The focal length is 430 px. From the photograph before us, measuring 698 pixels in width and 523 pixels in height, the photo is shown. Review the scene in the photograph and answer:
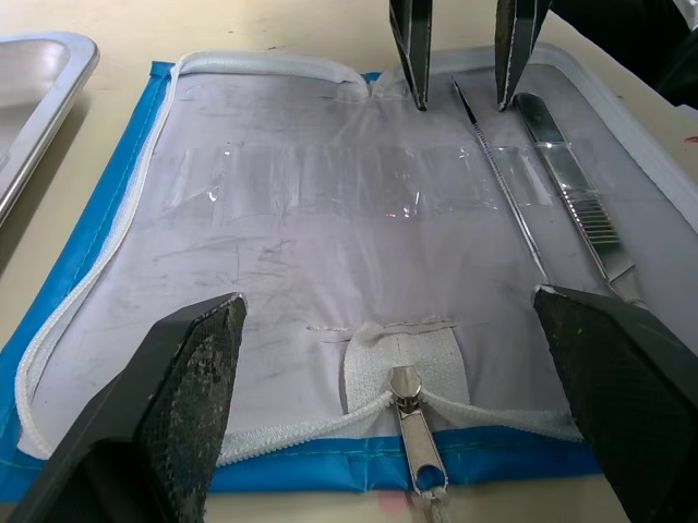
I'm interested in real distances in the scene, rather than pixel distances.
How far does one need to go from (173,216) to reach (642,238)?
136mm

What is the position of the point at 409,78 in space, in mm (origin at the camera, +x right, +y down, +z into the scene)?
(23, -69, 160)

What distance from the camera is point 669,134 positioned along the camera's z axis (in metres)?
0.147

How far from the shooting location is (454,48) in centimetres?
20.1

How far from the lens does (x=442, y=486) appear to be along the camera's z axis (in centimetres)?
8.3

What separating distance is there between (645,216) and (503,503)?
8.8cm

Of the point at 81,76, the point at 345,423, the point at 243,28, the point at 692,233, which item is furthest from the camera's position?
the point at 243,28

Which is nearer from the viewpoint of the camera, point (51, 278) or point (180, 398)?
point (180, 398)

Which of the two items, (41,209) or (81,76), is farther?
(81,76)

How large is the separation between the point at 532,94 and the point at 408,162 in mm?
62

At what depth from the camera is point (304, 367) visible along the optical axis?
0.099m

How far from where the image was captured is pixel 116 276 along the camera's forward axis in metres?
0.121

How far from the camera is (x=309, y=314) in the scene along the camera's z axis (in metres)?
0.109

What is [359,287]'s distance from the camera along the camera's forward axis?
11.2cm

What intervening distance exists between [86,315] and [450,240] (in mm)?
100

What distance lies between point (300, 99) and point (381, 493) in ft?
0.475

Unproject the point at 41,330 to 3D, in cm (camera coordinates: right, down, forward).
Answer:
(-7.5, 1.7, 10.4)

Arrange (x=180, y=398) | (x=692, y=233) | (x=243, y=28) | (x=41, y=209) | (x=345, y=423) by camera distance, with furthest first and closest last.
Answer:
(x=243, y=28) → (x=41, y=209) → (x=692, y=233) → (x=345, y=423) → (x=180, y=398)

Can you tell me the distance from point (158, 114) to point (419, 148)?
0.350 ft

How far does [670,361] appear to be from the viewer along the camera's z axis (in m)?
0.061

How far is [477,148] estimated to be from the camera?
0.472ft

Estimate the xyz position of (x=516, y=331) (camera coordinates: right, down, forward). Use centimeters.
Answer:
(4.0, 1.7, 10.1)
